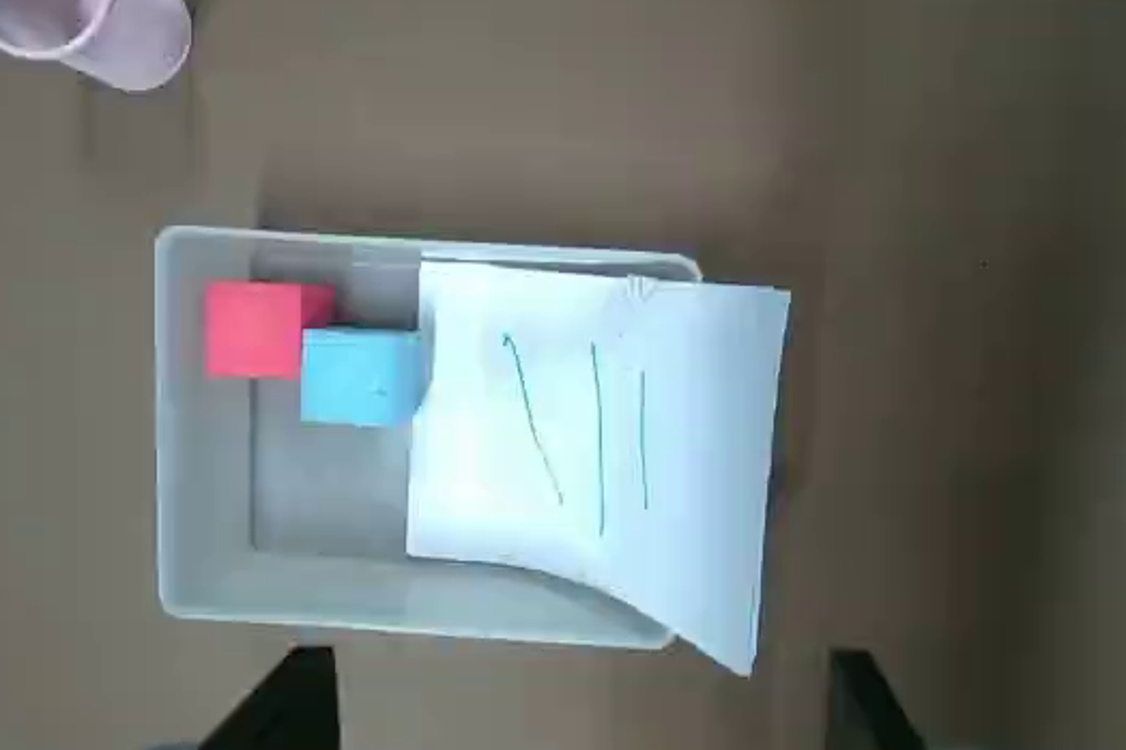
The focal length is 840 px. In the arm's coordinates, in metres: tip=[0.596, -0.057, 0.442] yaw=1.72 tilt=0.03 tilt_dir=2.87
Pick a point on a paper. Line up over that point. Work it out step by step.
Paper: pixel (596, 417)
Going straight down, the gripper lands at: (620, 413)
Offset right in the image ≈ -0.019 m
Offset up in the image ≈ -0.010 m
Image right, in the arm's axes = (cos(yaw), sin(yaw)) = (cos(1.72), sin(1.72)) = (-0.149, 0.989)
Image up, in the arm's axes = (-sin(yaw), cos(yaw)) = (-0.989, -0.149)
Move = offset right × image right + offset up × image up = -0.019 × (-0.149, 0.989) + (-0.010) × (-0.989, -0.149) = (0.013, -0.017) m
Target = tip + move = (0.596, -0.057) + (0.013, -0.017) = (0.609, -0.074) m
Length of the move = √(0.013² + (-0.017)²) = 0.021 m
Lined up before the move (within 0.02 m)? 0.021 ≥ 0.02, so no
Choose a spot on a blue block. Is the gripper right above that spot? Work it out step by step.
Blue block: pixel (362, 375)
Going straight down, the gripper lands at: (620, 413)
Offset right in the image ≈ -0.167 m
Offset up in the image ≈ 0.025 m
Image right, in the arm's axes = (cos(yaw), sin(yaw)) = (cos(1.72), sin(1.72)) = (-0.149, 0.989)
Image up, in the arm's axes = (-sin(yaw), cos(yaw)) = (-0.989, -0.149)
Move = offset right × image right + offset up × image up = -0.167 × (-0.149, 0.989) + 0.025 × (-0.989, -0.149) = (0.000, -0.169) m
Target = tip + move = (0.596, -0.057) + (0.000, -0.169) = (0.596, -0.226) m
Length of the move = √(0.000² + (-0.169)²) = 0.169 m
Lined up (within 0.02 m)? 0.169 ≥ 0.02, so no
